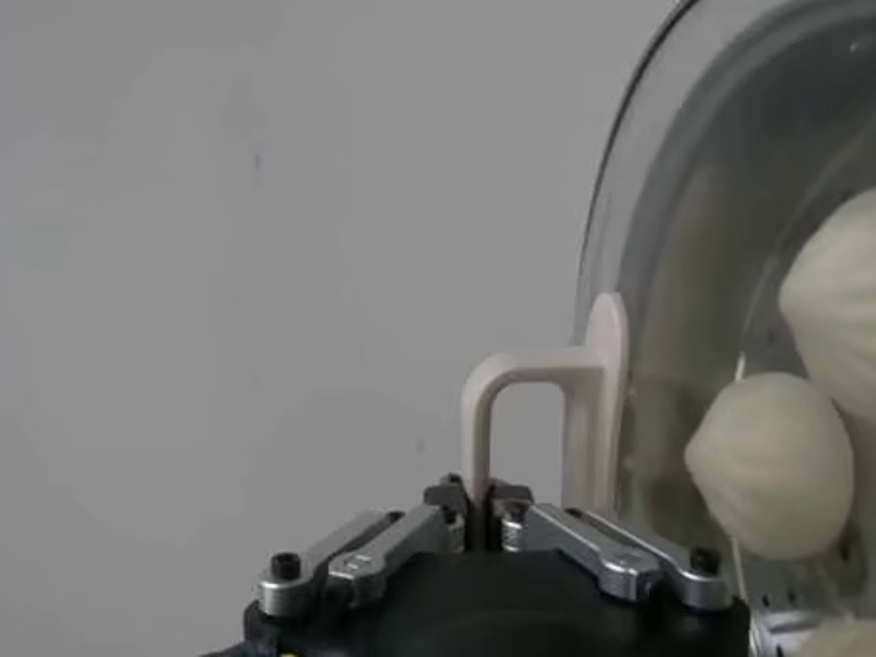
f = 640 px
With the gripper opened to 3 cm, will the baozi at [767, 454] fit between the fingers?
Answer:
nope
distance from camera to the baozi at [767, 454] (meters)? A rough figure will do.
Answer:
0.26 m
